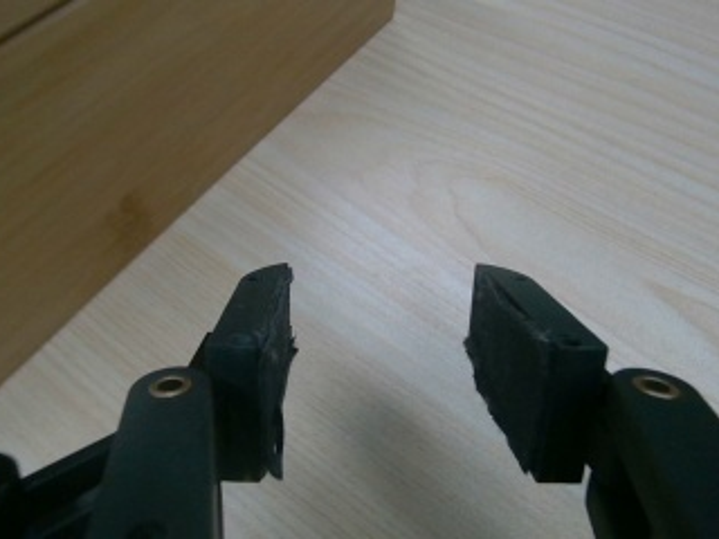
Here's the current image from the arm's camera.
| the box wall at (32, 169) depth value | 10.6 centimetres |
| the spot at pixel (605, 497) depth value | 6.8 centimetres |
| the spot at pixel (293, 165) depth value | 17.1 centimetres |
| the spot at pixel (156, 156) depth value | 13.7 centimetres |
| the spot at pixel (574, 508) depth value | 12.1 centimetres |
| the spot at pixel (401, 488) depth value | 12.2 centimetres |
